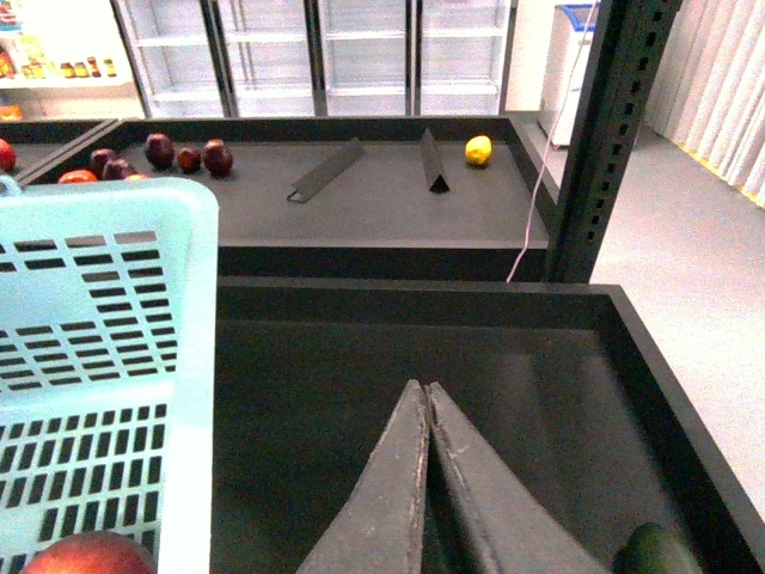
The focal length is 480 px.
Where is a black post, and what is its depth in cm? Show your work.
Position in the image: (599, 132)
Opposite edges: (574, 127), (633, 146)
Size in the image = √((633 - 574)² + (146 - 127)²) = 62 px
Actual size ≈ 7.7 cm
Depth = focal length · actual size / size in the image = 480 · 7.7 / 62 = 59.6 cm
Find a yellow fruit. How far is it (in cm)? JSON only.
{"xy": [478, 148], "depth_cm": 120.6}
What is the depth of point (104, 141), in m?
1.34
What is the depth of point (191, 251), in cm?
26.3
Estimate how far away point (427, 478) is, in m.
0.09
